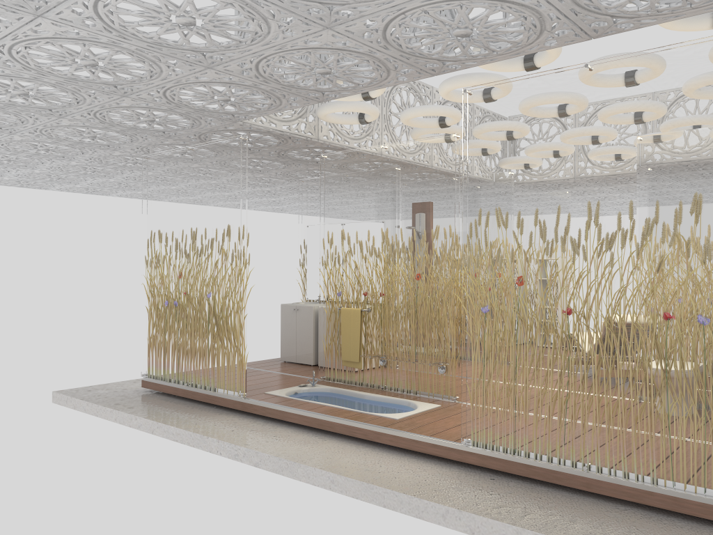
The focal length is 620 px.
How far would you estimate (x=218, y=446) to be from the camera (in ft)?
17.2

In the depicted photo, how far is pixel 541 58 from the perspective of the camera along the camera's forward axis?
5.11 m

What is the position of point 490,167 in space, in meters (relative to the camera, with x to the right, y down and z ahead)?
(0.95, -0.70, 4.36)

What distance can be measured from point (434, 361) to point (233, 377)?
79.2 inches

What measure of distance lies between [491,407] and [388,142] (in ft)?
16.0

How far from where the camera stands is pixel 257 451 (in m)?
4.92

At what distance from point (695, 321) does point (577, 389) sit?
0.82m

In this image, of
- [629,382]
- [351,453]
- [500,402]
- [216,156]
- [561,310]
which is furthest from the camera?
[216,156]

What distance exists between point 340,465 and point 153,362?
338 centimetres

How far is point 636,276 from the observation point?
3.73 meters

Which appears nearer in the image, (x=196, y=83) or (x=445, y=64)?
(x=445, y=64)

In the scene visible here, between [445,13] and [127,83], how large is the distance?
103 inches

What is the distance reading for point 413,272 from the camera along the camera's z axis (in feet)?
20.6

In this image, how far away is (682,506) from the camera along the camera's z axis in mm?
3578

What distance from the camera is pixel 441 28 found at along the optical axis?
12.8 ft

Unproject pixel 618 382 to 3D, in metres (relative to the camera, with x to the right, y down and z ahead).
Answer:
(1.61, 0.70, 3.79)

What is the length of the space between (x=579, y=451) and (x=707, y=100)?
2237 millimetres

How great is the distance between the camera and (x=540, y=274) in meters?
4.11

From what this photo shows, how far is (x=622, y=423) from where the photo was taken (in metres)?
3.77

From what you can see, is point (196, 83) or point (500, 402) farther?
point (196, 83)

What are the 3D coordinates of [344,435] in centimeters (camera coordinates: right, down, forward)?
(-11, 147, 538)

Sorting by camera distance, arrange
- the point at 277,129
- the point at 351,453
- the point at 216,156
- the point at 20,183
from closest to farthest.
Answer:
the point at 351,453 → the point at 216,156 → the point at 277,129 → the point at 20,183

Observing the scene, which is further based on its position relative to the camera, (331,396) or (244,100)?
(331,396)
